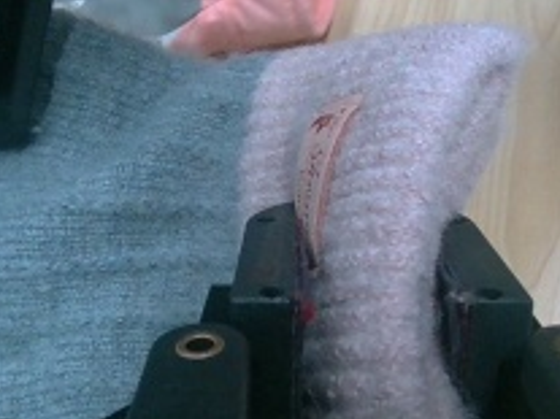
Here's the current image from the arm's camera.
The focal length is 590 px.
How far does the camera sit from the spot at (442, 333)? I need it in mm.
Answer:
81 mm.
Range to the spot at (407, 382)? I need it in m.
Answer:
0.08 m.
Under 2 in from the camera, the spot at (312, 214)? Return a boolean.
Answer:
False
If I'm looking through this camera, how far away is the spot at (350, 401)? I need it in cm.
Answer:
8 cm.
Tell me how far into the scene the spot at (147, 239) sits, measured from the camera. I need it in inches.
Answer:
5 in.
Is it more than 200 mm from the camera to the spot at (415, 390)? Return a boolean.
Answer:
False
